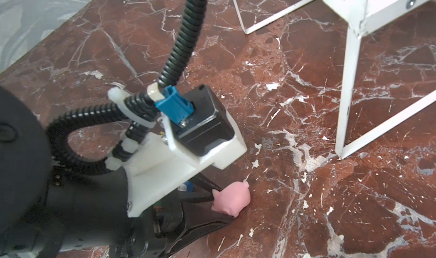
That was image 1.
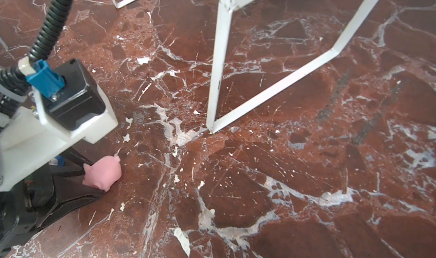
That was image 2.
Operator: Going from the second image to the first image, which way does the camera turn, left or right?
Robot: Left
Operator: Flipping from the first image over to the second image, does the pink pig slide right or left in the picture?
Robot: Left
